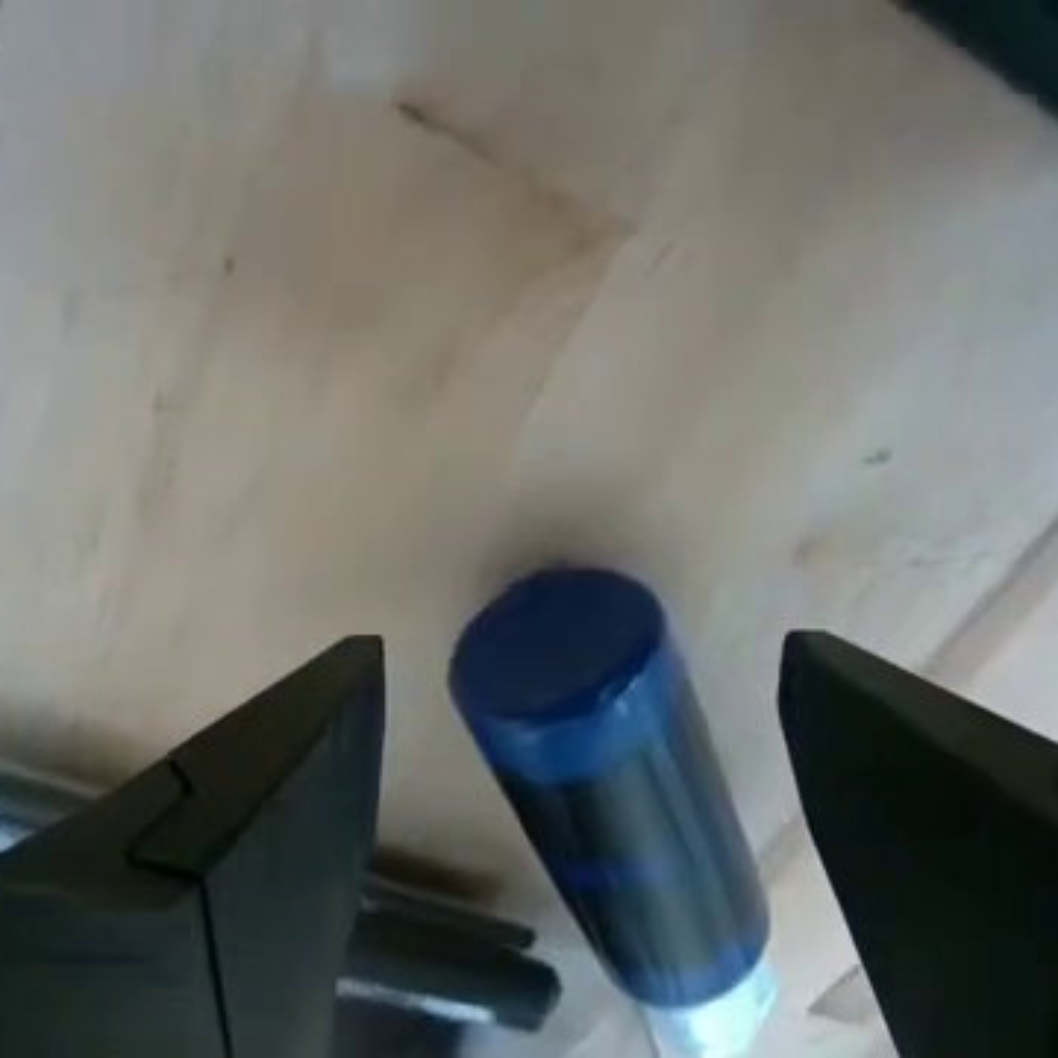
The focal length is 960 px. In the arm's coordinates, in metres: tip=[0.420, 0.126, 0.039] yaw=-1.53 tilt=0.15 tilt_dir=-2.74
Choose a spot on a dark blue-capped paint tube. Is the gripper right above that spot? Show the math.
Dark blue-capped paint tube: pixel (609, 771)
Going straight down, the gripper lands at: (569, 507)
Gap right in the picture ≈ 0.003 m
Gap up in the picture ≈ -0.024 m
Picture right, in the arm's axes = (cos(yaw), sin(yaw)) = (cos(-1.53), sin(-1.53)) = (0.041, -0.999)
Picture up, in the arm's axes = (-sin(yaw), cos(yaw)) = (0.999, 0.041)
Move = gap right × picture right + gap up × picture up = 0.003 × (0.041, -0.999) + (-0.024) × (0.999, 0.041) = (-0.024, -0.004) m
Target = tip + move = (0.420, 0.126) + (-0.024, -0.004) = (0.396, 0.122) m
Distance to move = √((-0.024)² + (-0.004)²) = 0.024 m
Lined up (within 0.02 m)? 0.024 ≥ 0.02, so no
